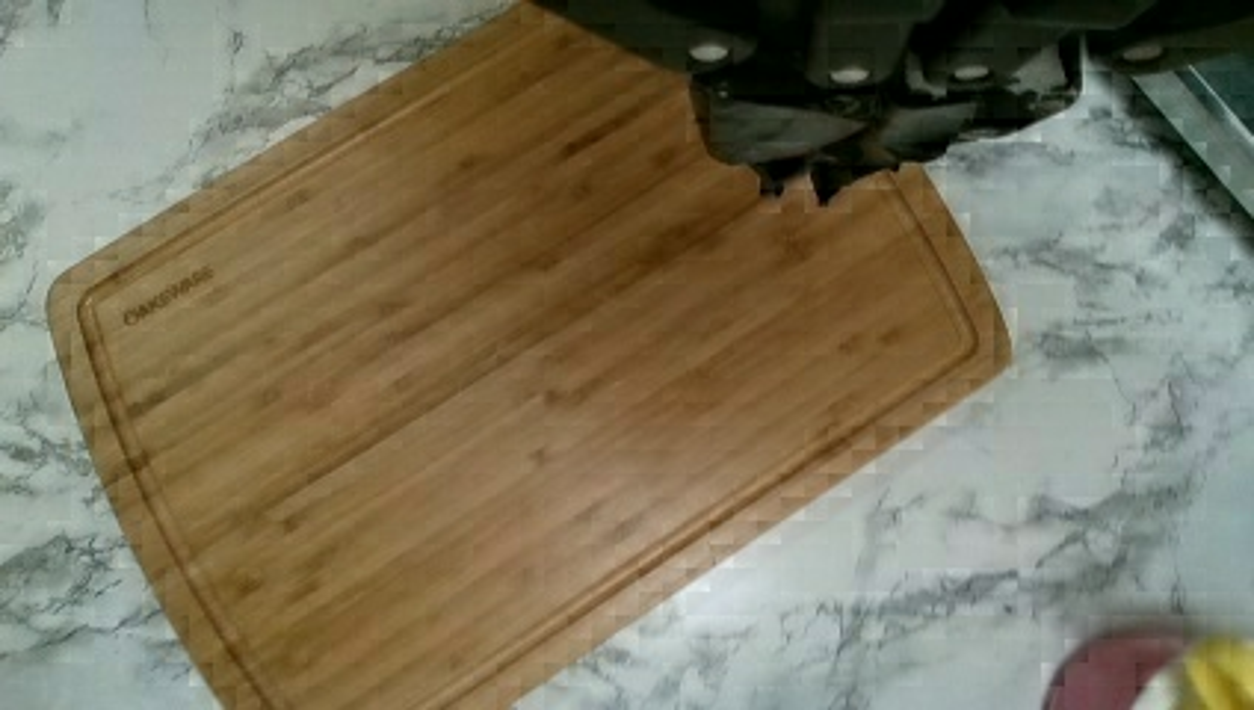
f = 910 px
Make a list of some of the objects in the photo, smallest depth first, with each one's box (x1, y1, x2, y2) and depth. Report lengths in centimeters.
pink bowl: [1044, 630, 1186, 710]; 40.1 cm
wooden cutting board: [50, 6, 1009, 710]; 44.3 cm

